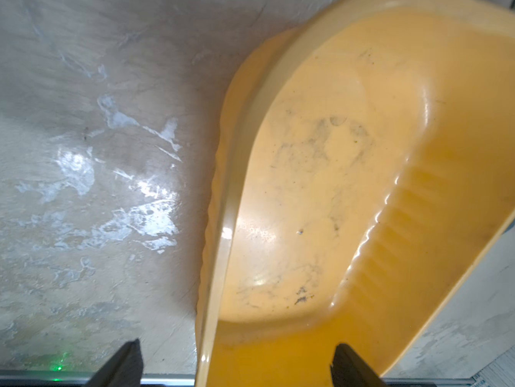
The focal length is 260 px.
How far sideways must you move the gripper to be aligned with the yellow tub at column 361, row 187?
3.3in right
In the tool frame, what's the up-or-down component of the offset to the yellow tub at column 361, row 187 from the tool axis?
0.8in up
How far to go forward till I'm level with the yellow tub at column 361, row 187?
4.1in
